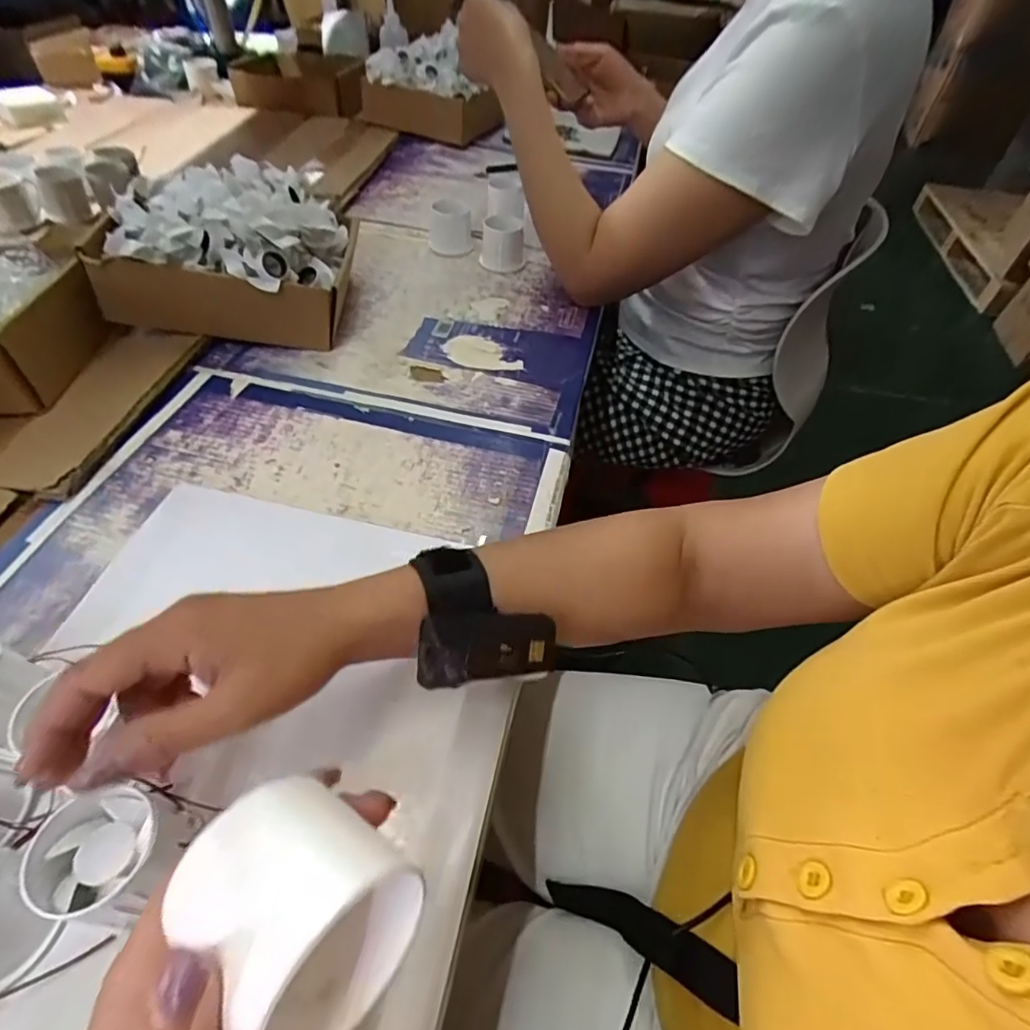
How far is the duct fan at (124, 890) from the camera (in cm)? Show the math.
Edge pixels: (20, 897), (215, 810)
Actual size: about 10.1 cm
Size in the image = sqrt((215 - 20)^2 + (897 - 810)^2) = 214 px
Focal length: about 550 px
Depth = focal length * actual size / size in the image = 550 * 10.1 / 214 = 26.0 cm
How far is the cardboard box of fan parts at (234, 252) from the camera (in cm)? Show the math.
Edge pixels: (79, 252), (354, 252)
Actual size: about 27.8 cm
Size in the image = 354 - 79 = 275 px
Depth = focal length * actual size / size in the image = 550 * 27.8 / 275 = 55.6 cm
